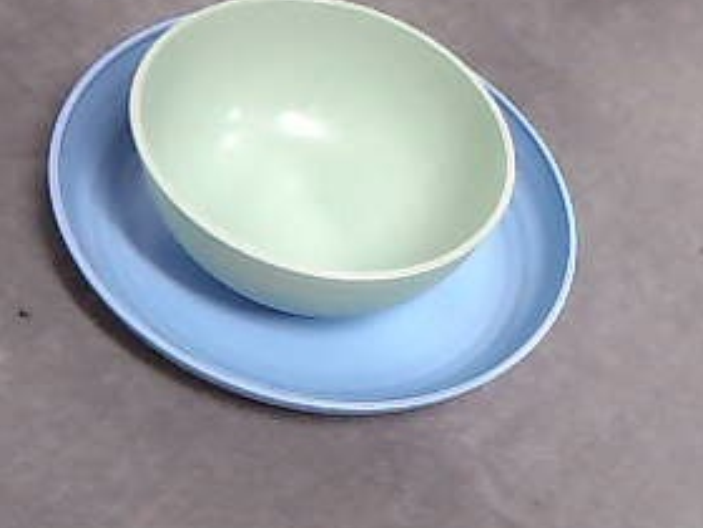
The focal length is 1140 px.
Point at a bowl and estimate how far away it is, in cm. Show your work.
Pixel: (325, 154)
Opposite edges: (186, 18), (444, 276)
Span in the image = sqrt((444 - 186)^2 + (276 - 18)^2) = 365 px
True span ≈ 13.6 cm
Depth = focal length * true span / span in the image = 1140 * 13.6 / 365 = 42.5 cm
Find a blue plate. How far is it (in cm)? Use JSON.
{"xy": [420, 353], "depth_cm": 42.5}
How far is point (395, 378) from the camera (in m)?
0.415
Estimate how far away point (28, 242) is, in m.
0.414
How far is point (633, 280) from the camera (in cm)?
48.7
